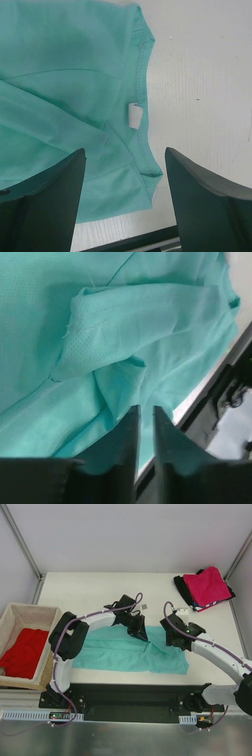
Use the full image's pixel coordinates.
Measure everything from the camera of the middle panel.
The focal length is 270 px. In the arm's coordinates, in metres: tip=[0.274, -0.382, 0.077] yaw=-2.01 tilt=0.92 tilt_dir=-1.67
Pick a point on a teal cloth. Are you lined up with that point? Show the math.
Teal cloth: at (133, 322)
Spot straight below the gripper: (85, 378)
Offset right in the picture ≈ 0.032 m
Offset up in the picture ≈ 0.031 m
Picture right, in the arm's axes = (cos(yaw), sin(yaw)) = (cos(-2.01), sin(-2.01)) = (-0.425, -0.905)
Picture up, in the arm's axes = (-sin(yaw), cos(yaw)) = (0.905, -0.425)
Move = offset right × picture right + offset up × picture up = 0.032 × (-0.425, -0.905) + 0.031 × (0.905, -0.425) = (0.014, -0.042) m
Goal = tip + move = (0.274, -0.382) + (0.014, -0.042) = (0.288, -0.424) m
Distance to move = √(0.014² + (-0.042)²) = 0.044 m
Lined up (within 0.02 m)? 0.044 ≥ 0.02, so no
